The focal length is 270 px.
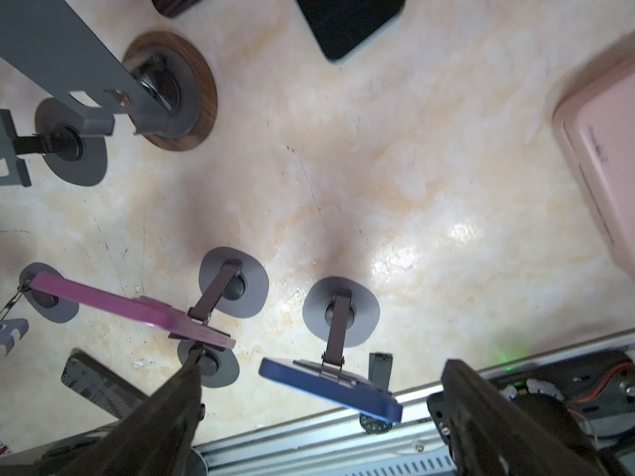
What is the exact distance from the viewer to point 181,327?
0.140m

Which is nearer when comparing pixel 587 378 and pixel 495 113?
pixel 495 113

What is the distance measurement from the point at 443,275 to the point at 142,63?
31.3cm

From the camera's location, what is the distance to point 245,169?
0.260 metres

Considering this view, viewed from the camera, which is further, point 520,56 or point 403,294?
point 403,294

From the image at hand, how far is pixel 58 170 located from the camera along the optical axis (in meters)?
0.297

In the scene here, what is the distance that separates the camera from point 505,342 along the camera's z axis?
0.277 m

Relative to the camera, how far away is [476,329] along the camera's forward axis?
277mm

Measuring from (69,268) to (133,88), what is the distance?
11.31 inches

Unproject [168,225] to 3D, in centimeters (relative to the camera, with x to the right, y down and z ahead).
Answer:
(-16.4, -1.3, 29.8)

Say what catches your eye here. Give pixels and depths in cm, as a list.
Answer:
- blue phone [329, 385]: 12.0 cm
- purple phone [135, 311]: 12.5 cm

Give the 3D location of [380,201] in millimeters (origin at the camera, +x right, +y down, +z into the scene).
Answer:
(59, -32, 249)

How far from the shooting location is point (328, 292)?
0.950 feet

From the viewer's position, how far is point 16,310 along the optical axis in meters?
0.390

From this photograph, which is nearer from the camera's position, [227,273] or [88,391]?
[227,273]

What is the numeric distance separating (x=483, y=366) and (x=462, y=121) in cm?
24.9

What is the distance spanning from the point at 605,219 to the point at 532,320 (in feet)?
0.355

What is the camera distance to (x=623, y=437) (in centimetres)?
26.9
